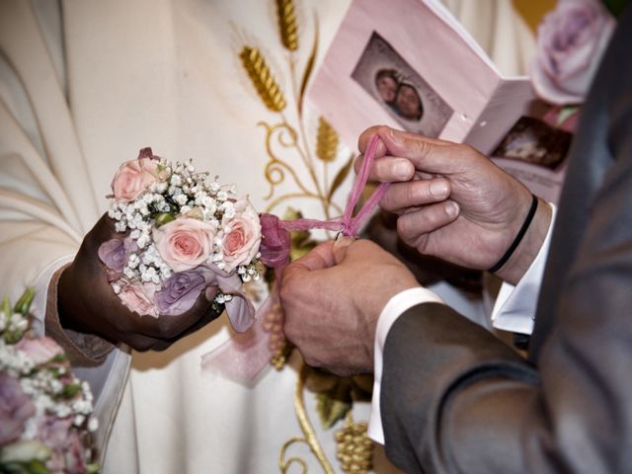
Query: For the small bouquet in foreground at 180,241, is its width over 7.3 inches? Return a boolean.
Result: false
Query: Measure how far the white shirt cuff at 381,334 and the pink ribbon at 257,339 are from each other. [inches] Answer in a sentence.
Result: It's about 6.6 inches.
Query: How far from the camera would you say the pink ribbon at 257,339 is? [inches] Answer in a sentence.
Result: I'd estimate 28.8 inches.
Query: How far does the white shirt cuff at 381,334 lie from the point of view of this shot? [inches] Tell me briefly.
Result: Around 23.0 inches.
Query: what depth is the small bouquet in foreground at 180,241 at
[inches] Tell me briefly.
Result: Looks like 22.3 inches.
